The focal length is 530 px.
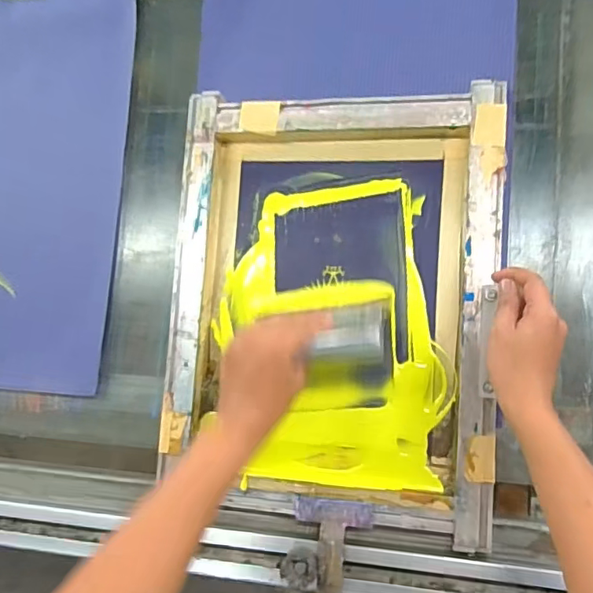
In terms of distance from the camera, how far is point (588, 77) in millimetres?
612

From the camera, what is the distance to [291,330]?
0.489 metres

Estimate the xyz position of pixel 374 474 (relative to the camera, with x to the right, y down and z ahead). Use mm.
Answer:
(88, 200, 572)

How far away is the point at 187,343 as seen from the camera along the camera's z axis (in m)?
0.629

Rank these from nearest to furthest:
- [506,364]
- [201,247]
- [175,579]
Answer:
1. [175,579]
2. [506,364]
3. [201,247]

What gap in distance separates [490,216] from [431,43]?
9.84 inches

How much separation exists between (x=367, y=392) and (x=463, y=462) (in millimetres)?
129

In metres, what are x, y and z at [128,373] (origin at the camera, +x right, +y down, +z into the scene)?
(-0.211, 0.099, 0.673)

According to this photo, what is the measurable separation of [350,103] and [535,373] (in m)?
0.370

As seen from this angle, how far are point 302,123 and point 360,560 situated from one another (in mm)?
503

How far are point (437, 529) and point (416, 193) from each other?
37.5 centimetres

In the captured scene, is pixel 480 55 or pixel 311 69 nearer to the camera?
pixel 480 55

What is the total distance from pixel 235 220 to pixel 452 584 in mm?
489

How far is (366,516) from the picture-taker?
0.544m

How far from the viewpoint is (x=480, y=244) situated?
22.05 inches

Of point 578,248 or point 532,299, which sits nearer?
point 532,299

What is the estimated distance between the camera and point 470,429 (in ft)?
1.747

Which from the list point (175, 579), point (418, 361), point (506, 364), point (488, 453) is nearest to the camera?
point (175, 579)

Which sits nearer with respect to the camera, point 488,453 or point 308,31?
point 488,453

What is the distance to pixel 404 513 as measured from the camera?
0.544m

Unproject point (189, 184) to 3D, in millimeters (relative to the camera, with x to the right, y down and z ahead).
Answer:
(-130, -136, 662)

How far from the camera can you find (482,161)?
0.577 m

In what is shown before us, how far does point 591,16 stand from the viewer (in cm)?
62.1
